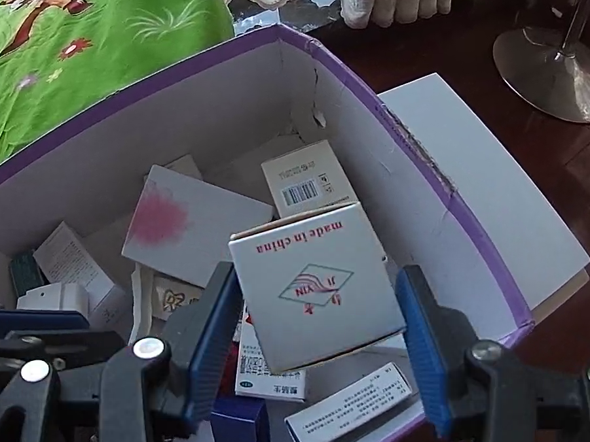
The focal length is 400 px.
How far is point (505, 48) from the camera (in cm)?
112.2
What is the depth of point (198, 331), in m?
0.08
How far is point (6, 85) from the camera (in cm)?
27.9
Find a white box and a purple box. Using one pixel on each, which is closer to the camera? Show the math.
White box: pixel (308, 178), depth ≈ 26.6 cm
Purple box: pixel (239, 417), depth ≈ 18.9 cm
Depths: 18.9 < 26.6
Closer to the camera: purple box
